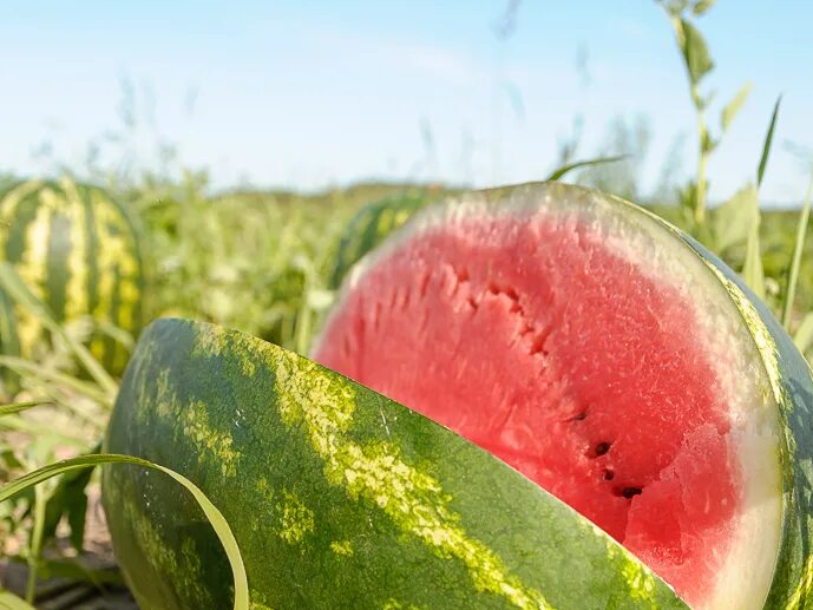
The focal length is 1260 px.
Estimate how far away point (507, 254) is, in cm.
56.3
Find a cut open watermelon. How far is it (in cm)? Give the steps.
Position in the image: (584, 378)
Opposite edges: (398, 234), (780, 526)
Apparent size = sqrt((780 - 398)**2 + (526 - 234)**2) = 481 px
Actual size ~ 20.0 cm
Distance = focal length * actual size / apparent size = 1260 * 20.0 / 481 = 52.4 cm
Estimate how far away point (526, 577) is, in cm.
41.5
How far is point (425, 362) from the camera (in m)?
0.59
